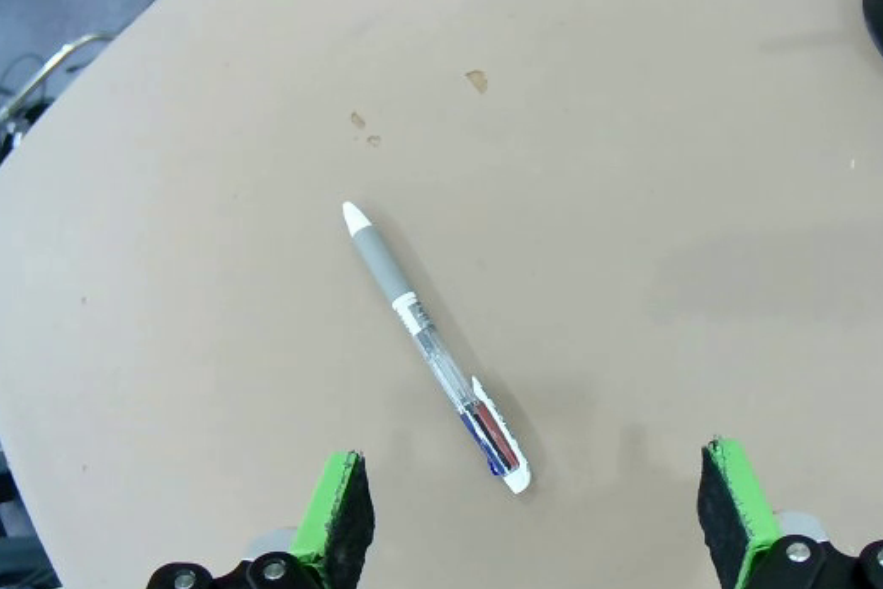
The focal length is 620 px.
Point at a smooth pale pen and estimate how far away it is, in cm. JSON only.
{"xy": [474, 408], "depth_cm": 24.0}
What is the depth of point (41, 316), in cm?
28.7
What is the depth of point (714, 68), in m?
0.249
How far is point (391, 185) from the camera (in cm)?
26.3
